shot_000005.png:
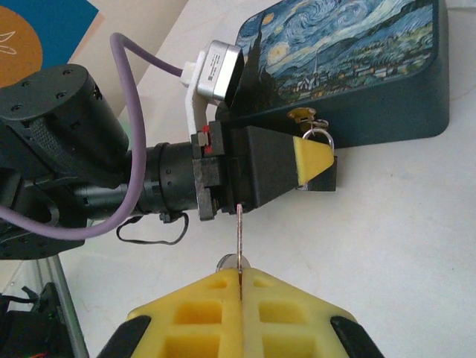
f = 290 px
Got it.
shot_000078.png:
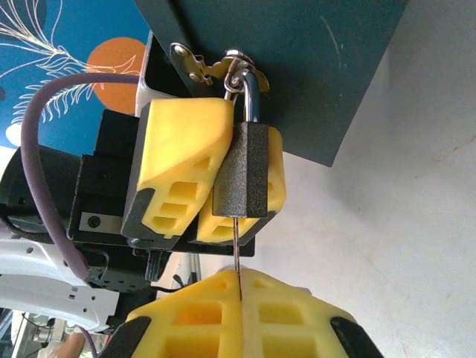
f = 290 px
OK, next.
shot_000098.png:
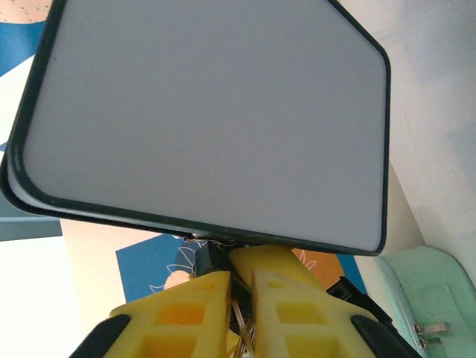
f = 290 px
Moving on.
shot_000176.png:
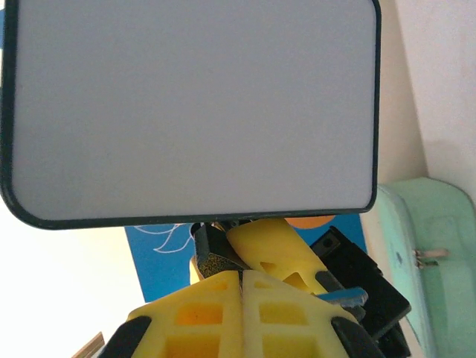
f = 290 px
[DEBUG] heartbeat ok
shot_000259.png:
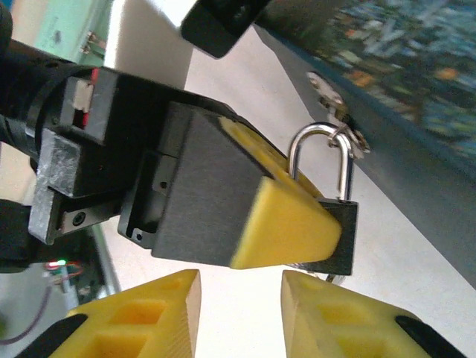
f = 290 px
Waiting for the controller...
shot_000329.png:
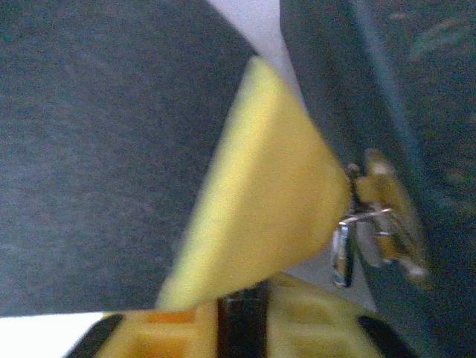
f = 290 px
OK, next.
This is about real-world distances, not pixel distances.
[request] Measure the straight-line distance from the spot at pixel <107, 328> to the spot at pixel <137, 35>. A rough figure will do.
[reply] approximately 6 centimeters
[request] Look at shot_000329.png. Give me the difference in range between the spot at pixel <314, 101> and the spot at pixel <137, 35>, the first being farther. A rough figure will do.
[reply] approximately 7 centimeters
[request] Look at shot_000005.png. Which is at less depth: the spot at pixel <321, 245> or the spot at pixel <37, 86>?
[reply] the spot at pixel <37, 86>
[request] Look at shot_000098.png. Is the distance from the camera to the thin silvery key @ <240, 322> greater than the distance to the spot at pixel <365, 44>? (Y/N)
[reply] N
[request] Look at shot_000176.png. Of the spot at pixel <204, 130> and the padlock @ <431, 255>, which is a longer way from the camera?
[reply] the padlock @ <431, 255>
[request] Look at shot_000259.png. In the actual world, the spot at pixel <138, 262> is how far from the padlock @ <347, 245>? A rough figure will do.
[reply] approximately 30 centimeters
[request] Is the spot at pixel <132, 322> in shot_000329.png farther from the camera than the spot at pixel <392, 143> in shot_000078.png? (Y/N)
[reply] N
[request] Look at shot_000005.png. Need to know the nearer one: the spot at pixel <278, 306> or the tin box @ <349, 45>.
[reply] the spot at pixel <278, 306>
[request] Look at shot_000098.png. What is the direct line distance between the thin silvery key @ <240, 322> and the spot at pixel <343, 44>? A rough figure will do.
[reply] approximately 14 centimeters
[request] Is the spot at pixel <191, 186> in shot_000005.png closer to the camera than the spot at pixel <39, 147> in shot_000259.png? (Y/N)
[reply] N
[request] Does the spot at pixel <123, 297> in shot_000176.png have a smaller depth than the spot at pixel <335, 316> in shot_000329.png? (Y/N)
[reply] N
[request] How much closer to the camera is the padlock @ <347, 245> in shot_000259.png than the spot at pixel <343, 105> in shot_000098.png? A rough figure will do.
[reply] 3 centimeters
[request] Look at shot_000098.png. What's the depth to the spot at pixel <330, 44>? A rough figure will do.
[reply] approximately 14 centimeters
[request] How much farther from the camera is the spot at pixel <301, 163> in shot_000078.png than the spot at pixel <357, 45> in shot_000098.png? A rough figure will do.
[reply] 11 centimeters
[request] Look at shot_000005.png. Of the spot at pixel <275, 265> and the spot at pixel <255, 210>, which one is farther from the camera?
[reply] the spot at pixel <255, 210>
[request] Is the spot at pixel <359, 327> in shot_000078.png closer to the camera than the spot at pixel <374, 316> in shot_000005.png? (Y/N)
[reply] Y
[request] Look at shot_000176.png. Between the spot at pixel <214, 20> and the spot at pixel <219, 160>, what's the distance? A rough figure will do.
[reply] approximately 5 centimeters
